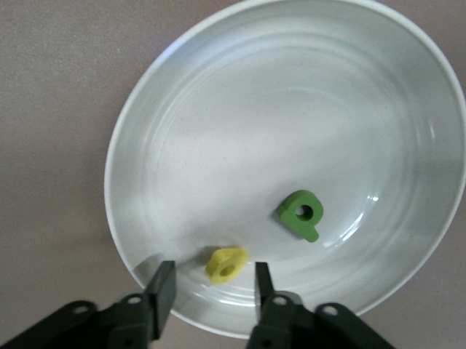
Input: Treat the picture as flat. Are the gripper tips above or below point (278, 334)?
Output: above
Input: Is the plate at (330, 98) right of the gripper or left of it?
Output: right
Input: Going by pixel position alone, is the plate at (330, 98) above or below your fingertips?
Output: above
